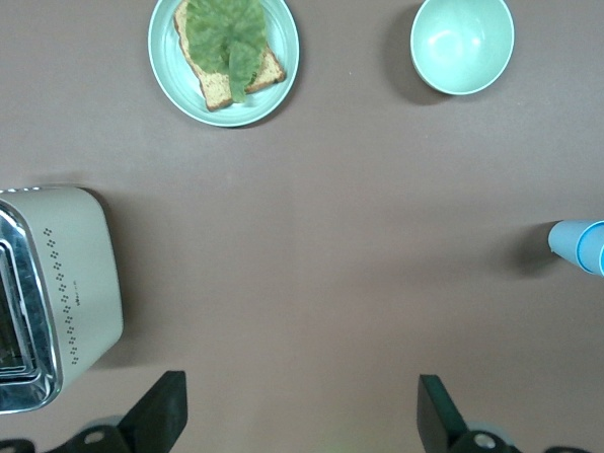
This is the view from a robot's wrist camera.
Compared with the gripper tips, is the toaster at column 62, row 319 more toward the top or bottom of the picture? top
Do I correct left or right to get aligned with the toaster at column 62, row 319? left
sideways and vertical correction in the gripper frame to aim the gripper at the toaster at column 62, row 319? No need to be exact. left by 30 centimetres, down by 5 centimetres
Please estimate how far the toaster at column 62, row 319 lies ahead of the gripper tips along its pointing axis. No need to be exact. roughly 28 centimetres
